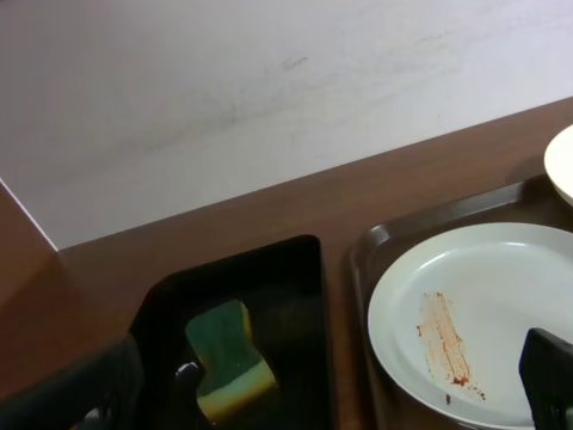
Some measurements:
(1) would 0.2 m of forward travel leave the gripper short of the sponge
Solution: No.
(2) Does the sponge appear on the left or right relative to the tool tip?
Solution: Left.
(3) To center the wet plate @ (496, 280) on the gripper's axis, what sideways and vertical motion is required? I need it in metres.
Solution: 0.134 m right, then 0.116 m down.
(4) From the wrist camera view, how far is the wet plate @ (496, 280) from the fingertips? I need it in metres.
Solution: Roughly 0.262 m.
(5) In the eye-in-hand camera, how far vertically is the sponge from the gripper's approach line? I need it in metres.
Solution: 0.168 m down.
